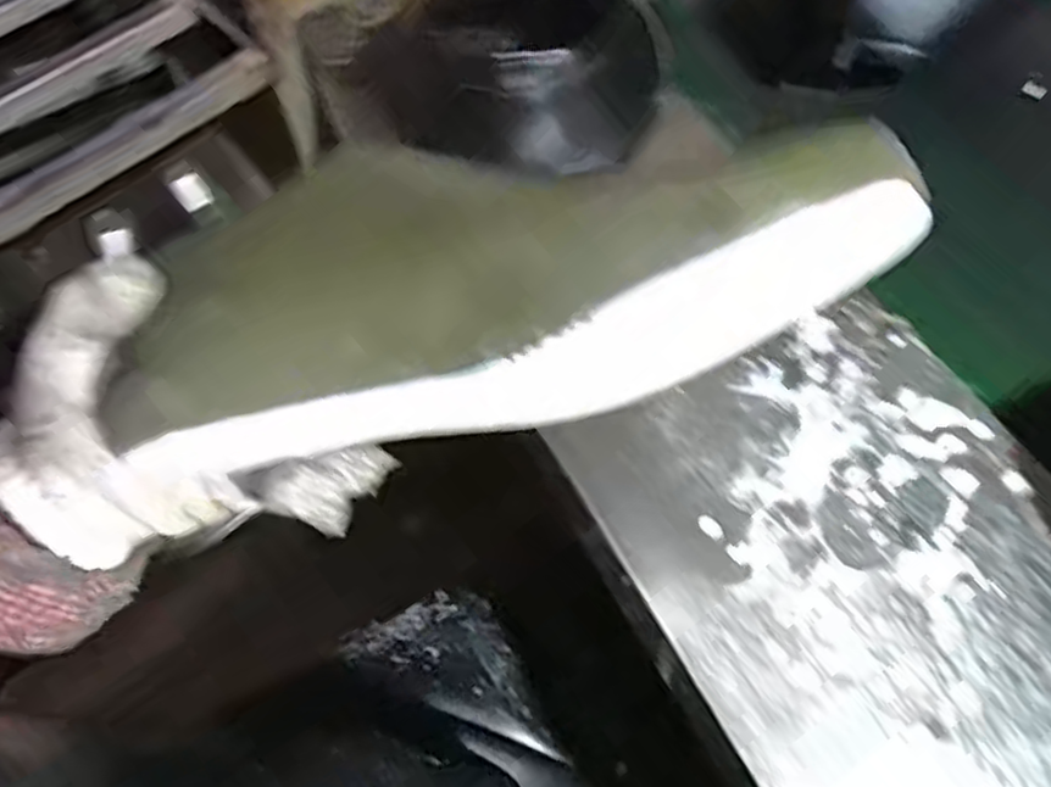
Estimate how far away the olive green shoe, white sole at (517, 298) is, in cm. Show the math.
Edges: (131, 340), (934, 219)
True span ≈ 27.2 cm
Span in the image = sqrt((934 - 131)^2 + (340 - 219)^2) = 812 px
Focal length ≈ 830 px
Distance = focal length * true span / span in the image = 830 * 27.2 / 812 = 27.8 cm
